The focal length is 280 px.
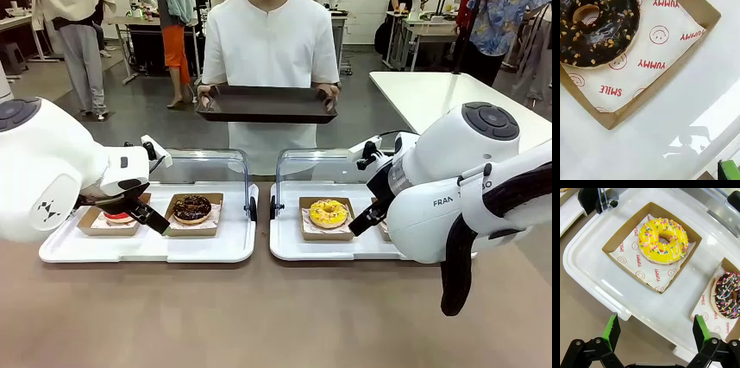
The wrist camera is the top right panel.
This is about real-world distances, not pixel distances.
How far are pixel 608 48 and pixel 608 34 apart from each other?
0.037ft

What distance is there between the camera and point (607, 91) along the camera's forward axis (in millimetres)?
248

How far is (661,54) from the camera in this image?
0.253 metres

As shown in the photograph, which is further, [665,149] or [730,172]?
[665,149]

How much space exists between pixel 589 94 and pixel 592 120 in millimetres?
24

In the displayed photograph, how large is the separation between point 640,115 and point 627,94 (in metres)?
0.022

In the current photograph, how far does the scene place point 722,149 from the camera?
0.234m

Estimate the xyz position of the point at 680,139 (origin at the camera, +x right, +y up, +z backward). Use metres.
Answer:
(0.027, -0.043, -0.242)

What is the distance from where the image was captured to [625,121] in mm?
245

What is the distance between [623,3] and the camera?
23.8 centimetres

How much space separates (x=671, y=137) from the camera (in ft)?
0.797

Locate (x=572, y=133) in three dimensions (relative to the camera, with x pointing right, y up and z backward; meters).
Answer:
(-0.069, -0.040, -0.243)

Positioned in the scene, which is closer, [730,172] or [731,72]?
[730,172]

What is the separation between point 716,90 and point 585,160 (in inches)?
5.26

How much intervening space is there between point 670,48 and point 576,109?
103 millimetres

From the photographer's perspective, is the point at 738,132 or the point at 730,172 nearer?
the point at 730,172

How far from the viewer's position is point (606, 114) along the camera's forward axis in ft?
0.795

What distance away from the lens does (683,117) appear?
0.246 metres

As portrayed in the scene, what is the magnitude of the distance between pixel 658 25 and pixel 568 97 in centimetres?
10.7

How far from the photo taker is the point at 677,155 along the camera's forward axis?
24.0 centimetres

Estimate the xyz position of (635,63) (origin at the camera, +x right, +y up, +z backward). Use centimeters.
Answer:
(-1.3, 2.4, -25.2)
